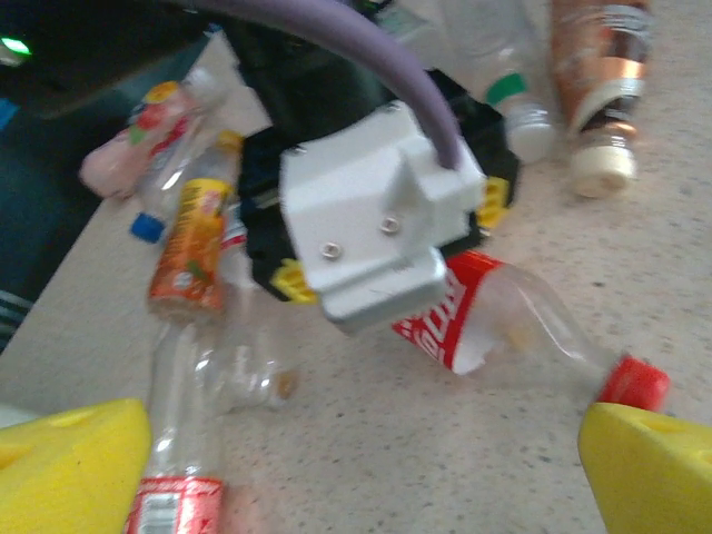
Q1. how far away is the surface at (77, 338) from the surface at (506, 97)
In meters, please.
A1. About 0.495 m, straight-line.

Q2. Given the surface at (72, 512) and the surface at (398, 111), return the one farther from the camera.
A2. I think the surface at (398, 111).

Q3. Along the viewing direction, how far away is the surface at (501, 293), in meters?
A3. I'd estimate 0.231 m.

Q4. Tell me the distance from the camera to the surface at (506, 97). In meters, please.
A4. I'd estimate 0.284 m.

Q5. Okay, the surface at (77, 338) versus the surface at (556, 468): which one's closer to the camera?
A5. The surface at (556, 468).

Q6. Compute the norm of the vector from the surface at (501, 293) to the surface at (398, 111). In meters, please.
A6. I'd say 0.116 m.

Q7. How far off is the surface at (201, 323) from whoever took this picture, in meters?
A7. 0.348 m from the camera.

